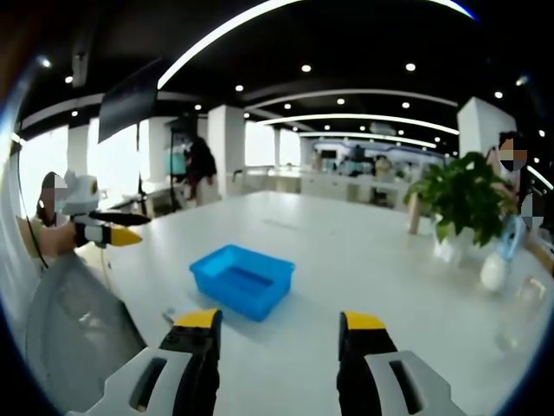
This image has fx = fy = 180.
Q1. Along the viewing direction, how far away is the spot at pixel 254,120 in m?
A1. 4.56

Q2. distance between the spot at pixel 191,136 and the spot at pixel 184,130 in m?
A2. 0.12

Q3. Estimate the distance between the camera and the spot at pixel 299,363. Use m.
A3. 0.19

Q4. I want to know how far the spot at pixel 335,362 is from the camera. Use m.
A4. 0.18

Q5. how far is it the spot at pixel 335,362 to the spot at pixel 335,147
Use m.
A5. 5.53

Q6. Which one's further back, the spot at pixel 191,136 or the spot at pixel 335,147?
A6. spot at pixel 335,147

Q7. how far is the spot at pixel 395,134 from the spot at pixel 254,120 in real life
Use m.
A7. 3.99

